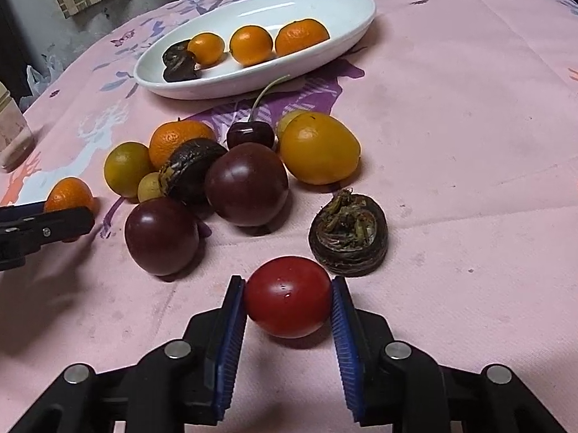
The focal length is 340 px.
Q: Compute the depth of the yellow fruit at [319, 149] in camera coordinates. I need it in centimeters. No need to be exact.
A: It's roughly 16 cm from the lens.
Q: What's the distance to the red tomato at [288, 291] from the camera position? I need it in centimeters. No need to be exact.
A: It's roughly 11 cm from the lens.
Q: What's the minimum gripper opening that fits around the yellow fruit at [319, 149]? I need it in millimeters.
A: Looks like 41 mm.
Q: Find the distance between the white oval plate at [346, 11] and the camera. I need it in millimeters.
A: Close to 326 mm.
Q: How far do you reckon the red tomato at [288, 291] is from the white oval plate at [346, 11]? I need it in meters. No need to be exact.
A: The distance is about 0.33 m.
